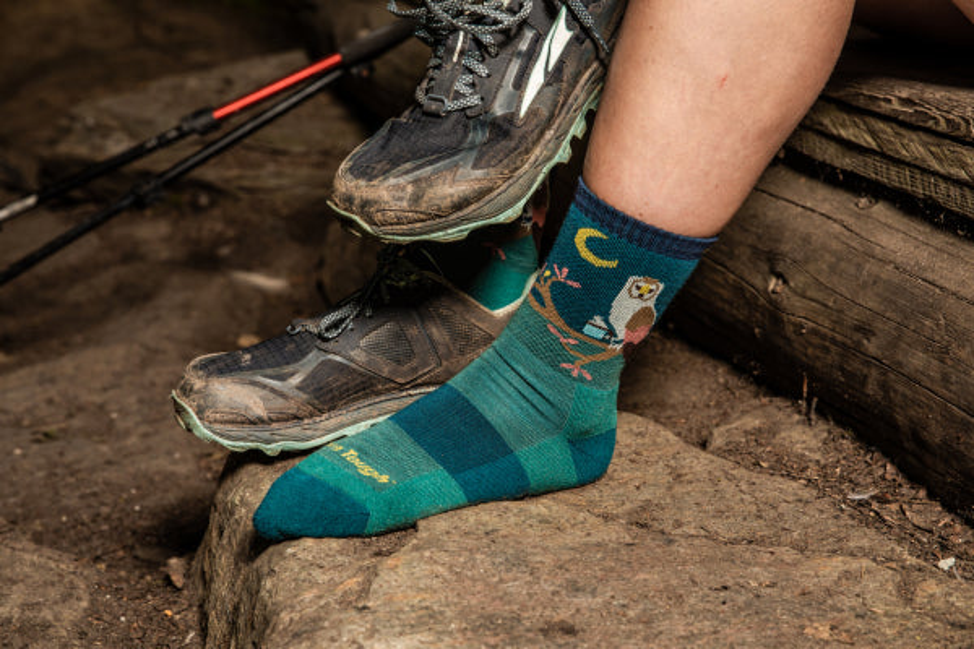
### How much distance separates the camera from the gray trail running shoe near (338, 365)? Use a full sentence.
Seen from the camera, the gray trail running shoe near (338, 365) lies at a depth of 32.2 in.

